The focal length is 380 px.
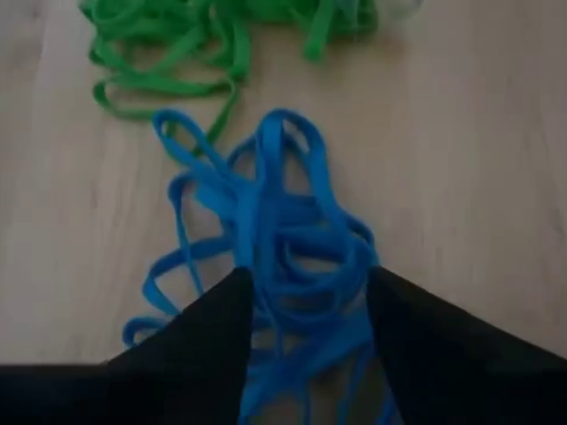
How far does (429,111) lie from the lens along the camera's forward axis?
0.142m

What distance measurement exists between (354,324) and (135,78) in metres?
0.137

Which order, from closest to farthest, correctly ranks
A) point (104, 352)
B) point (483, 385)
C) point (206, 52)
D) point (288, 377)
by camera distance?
point (483, 385) < point (288, 377) < point (104, 352) < point (206, 52)

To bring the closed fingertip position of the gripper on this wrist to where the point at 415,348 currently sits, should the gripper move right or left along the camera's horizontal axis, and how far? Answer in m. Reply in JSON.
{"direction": "right", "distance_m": 0.018}

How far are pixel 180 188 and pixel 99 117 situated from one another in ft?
0.185

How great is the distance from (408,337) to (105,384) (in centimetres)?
6.3

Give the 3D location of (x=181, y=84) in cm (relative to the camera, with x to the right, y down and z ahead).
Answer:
(-4.4, -5.5, 16.4)

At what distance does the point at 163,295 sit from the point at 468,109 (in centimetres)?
13.2

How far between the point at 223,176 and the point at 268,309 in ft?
0.176

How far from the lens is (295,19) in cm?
15.7

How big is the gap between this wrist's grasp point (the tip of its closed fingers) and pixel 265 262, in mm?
17

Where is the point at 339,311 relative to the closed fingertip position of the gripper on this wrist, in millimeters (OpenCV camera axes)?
(8, 10, 7)

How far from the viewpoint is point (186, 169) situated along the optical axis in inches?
6.04

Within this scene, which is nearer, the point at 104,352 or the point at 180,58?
the point at 104,352

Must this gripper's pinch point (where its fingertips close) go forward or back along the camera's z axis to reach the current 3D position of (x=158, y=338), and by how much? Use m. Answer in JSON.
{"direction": "back", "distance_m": 0.045}

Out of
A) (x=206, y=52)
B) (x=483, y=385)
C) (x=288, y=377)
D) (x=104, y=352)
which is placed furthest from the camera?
(x=206, y=52)

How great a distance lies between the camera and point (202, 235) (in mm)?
146

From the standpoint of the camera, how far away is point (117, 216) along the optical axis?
0.156 metres

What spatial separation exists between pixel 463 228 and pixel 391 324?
0.058m

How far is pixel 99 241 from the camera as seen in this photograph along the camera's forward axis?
0.154 meters

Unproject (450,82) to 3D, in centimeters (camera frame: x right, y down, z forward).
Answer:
(6.3, -4.9, 14.4)

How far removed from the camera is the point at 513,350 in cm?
6.2

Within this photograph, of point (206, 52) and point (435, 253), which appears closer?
point (435, 253)

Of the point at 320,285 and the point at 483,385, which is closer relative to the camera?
the point at 483,385

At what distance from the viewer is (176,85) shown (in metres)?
0.164

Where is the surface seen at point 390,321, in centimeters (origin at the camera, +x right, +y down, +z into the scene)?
(2.5, 2.5, 8.9)

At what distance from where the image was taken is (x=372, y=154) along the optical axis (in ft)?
0.466
